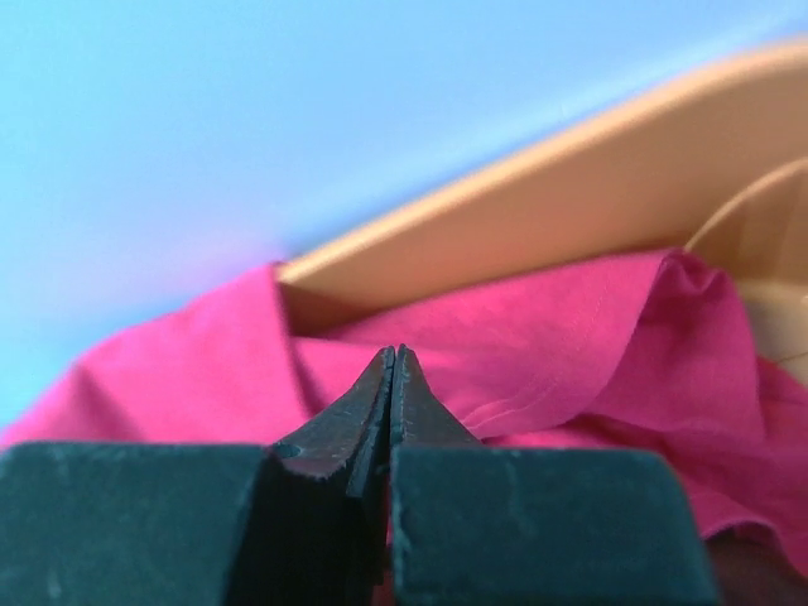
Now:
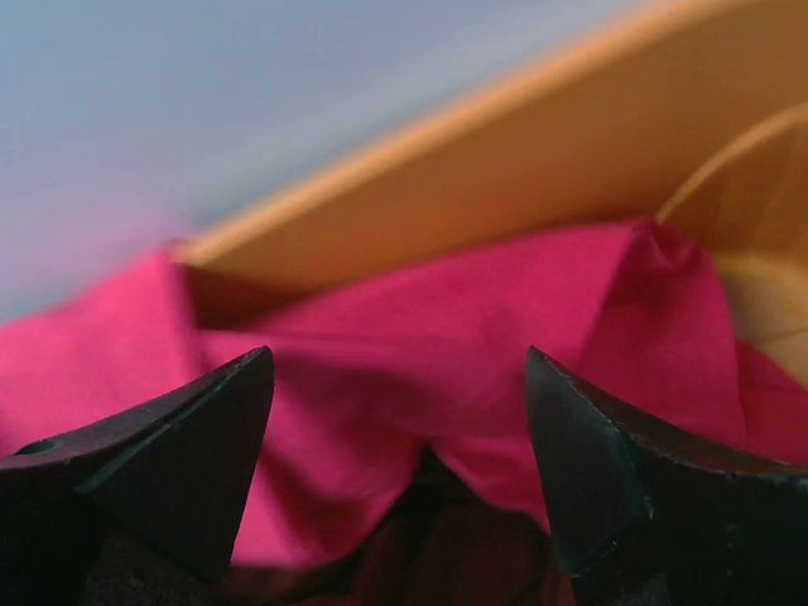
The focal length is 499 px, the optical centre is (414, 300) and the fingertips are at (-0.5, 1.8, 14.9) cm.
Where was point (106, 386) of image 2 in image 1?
[220, 383]
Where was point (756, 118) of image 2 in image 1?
[767, 168]
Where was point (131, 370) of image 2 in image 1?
[243, 370]
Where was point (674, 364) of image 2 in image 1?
[700, 377]
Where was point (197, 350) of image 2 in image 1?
[296, 351]
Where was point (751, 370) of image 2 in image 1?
[772, 385]
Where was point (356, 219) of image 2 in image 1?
[429, 249]
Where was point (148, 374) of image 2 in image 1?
[256, 371]
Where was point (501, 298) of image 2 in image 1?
[550, 316]
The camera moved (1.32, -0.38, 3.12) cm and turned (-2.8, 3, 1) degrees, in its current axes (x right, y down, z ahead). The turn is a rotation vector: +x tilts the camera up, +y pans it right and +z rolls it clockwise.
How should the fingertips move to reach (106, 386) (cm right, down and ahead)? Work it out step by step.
In image 1: (220, 383)
Lens distortion: small
Without the rotation = (220, 383) rotated by (2.8, -3, -1) degrees = (192, 363)
Disparity in x = 192 - 106 = 86 px
Pixels from centre = 192 - 414 = -222 px
Depth = (focal length × move right - pixels from centre × move ahead) / disparity = (499 × 1.32 - (-222) × 3.12) / 86 = (658.68 - (-692.64)) / 86 = 1351.32 / 86 = 15.7 cm
Right of the camera = (x - centre x) × depth / focal length = (106 - 414) × 15.7 / 499 = -9.7 cm
Down from the camera = (y - centre y) × depth / focal length = (386 - 300) × 15.7 / 499 = 2.7 cm
From the fingertips = (right, down, depth) - fingertips = (-9.7, 2.7, 15.7) - (-0.5, 1.8, 14.9) = (-9.2, 0.9, 0.8) cm
Between the fingers? no
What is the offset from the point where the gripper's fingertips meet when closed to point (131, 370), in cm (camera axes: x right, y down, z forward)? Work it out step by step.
In image 1: (243, 370)
Lens distortion: small
Without the rotation = (243, 370) rotated by (2.8, -3, -1) degrees = (215, 350)
Disparity in x = 215 - 131 = 84 px
Pixels from centre = 215 - 414 = -199 px
Depth = (focal length × move right - pixels from centre × move ahead) / disparity = (499 × 1.32 - (-199) × 3.12) / 84 = (658.68 - (-620.88)) / 84 = 1279.56 / 84 = 15.2 cm
Right of the camera = (x - centre x) × depth / focal length = (131 - 414) × 15.2 / 499 = -8.6 cm
Down from the camera = (y - centre y) × depth / focal length = (370 - 300) × 15.2 / 499 = 2.1 cm
From the fingertips = (right, down, depth) - fingertips = (-8.6, 2.1, 15.2) - (-0.5, 1.8, 14.9) = (-8.1, 0.3, 0.3) cm
Between the fingers? no
